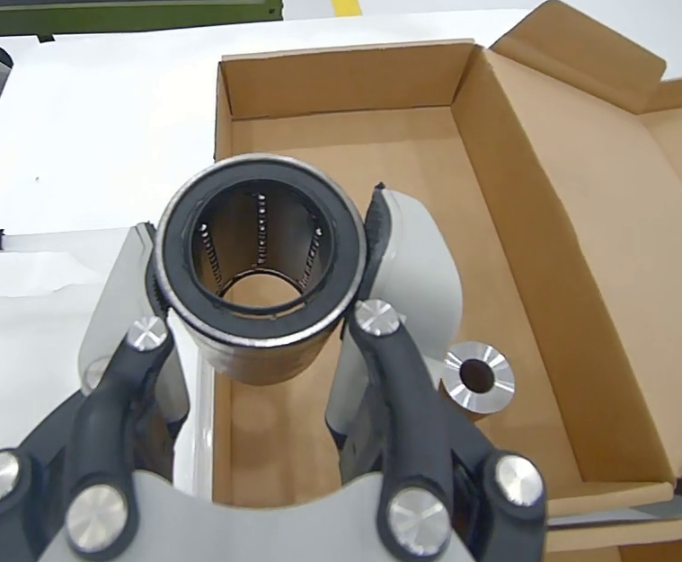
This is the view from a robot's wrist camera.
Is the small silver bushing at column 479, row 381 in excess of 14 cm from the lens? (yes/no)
yes
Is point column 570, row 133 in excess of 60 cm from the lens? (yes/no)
no
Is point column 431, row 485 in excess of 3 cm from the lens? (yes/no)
yes
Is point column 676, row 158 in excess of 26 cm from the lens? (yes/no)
yes
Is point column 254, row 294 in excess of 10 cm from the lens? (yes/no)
yes
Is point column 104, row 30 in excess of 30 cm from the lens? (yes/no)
yes
